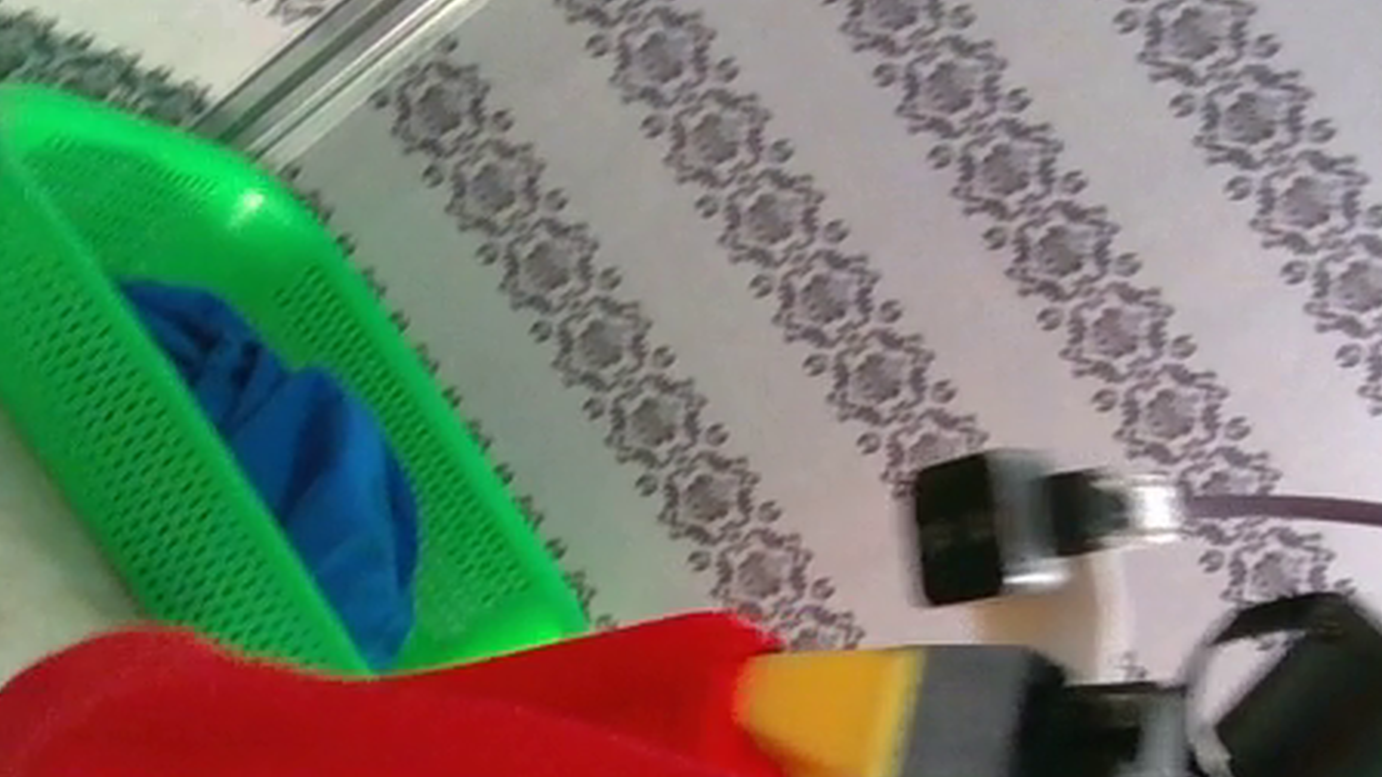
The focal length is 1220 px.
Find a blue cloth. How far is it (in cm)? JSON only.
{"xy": [313, 451], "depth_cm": 61.8}
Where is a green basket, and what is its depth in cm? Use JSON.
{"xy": [94, 198], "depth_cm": 63.3}
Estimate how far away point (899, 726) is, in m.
0.265
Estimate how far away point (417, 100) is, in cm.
76.9
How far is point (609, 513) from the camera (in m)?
0.789
